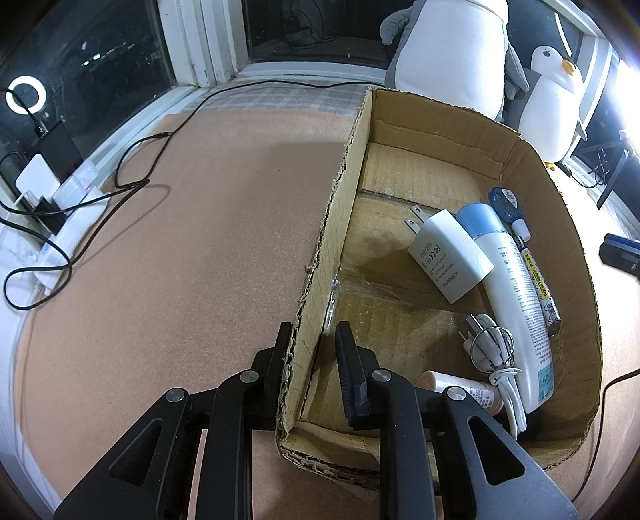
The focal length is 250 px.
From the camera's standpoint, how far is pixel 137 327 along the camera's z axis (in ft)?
0.437

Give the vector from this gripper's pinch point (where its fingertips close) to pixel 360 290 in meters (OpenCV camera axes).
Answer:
(0.026, -0.020, 0.011)

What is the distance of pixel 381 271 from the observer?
0.486 feet

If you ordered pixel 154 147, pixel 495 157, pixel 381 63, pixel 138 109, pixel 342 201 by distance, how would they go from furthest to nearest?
pixel 381 63, pixel 138 109, pixel 154 147, pixel 495 157, pixel 342 201

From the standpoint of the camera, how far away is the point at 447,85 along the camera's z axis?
0.207 meters

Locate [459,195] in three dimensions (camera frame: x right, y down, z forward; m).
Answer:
(0.125, -0.061, 0.183)

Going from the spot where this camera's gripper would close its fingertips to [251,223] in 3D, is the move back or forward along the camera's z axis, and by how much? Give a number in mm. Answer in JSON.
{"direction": "forward", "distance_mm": 43}

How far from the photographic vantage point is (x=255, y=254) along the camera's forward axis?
16.1 cm

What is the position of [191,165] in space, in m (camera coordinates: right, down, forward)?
(-0.130, -0.103, 0.216)

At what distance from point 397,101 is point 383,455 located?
0.806 ft

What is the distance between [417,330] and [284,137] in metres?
0.222

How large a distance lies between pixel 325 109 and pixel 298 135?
0.268 ft

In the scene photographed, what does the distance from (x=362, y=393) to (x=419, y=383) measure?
53 mm

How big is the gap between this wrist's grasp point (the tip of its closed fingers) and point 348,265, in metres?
0.045

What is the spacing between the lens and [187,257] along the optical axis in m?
0.160

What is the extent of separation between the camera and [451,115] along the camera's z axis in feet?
0.563

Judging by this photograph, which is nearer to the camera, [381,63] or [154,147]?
[154,147]

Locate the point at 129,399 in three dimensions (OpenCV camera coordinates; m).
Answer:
(-0.123, 0.088, 0.107)

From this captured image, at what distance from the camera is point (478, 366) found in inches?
3.97

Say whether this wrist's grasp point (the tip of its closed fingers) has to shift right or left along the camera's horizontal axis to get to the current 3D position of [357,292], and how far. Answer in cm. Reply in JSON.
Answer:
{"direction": "right", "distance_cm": 2.4}

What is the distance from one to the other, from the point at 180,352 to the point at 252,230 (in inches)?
3.82

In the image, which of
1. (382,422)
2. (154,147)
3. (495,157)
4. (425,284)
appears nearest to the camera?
(382,422)

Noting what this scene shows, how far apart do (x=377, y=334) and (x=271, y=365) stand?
67mm

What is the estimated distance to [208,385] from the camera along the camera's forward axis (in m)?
0.118

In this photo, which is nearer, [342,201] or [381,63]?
[342,201]

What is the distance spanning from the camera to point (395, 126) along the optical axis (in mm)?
201

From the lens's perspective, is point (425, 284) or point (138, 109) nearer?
point (425, 284)
